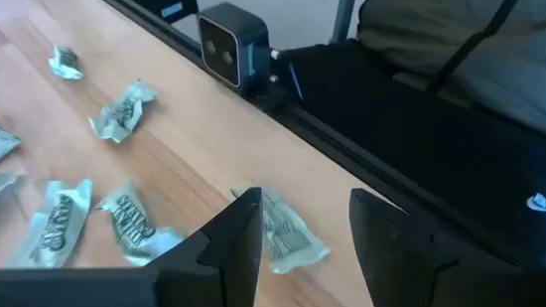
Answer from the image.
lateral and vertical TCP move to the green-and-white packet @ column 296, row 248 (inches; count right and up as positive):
[+0, -2]
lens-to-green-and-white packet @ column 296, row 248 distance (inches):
6
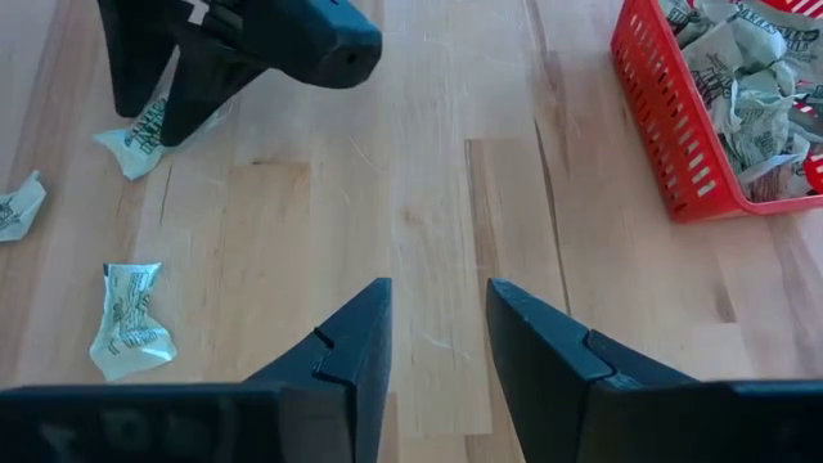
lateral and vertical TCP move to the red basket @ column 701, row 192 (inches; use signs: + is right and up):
[+5, +0]
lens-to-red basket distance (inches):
8
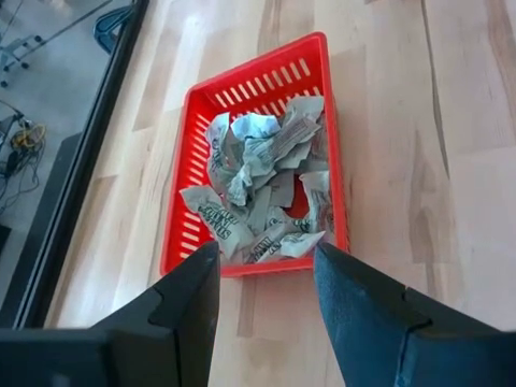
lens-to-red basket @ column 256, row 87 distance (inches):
10
